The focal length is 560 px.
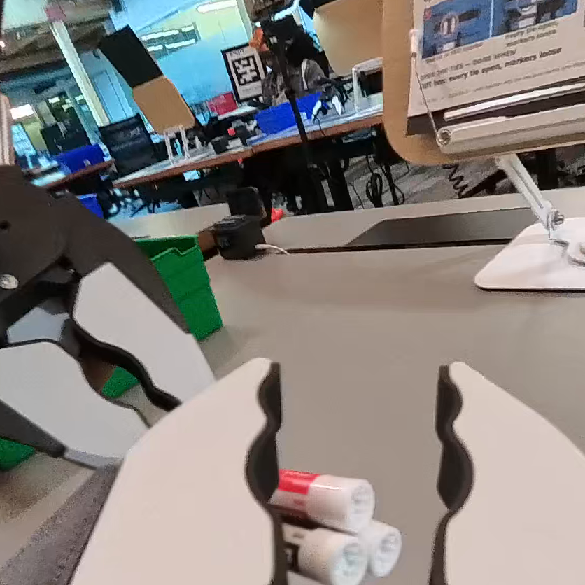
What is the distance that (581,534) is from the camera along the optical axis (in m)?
0.07

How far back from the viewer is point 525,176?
0.52m

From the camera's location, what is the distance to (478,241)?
644mm

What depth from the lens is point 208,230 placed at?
3.352ft

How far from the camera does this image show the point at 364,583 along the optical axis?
25.2cm

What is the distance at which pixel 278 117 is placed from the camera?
2.90 m

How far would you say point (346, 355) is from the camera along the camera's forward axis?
1.612ft
